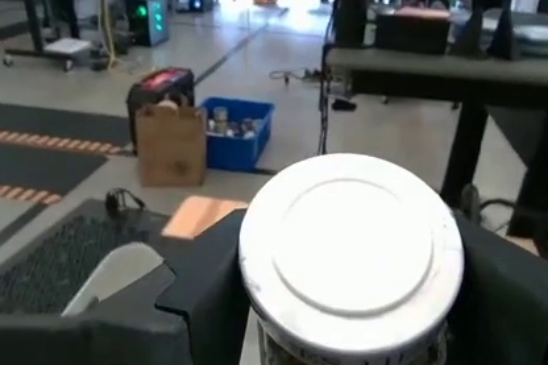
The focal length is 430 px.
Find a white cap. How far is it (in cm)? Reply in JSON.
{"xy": [353, 247], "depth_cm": 8.2}
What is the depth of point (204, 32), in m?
5.084
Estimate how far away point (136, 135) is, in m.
2.104
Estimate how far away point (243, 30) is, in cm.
491.2
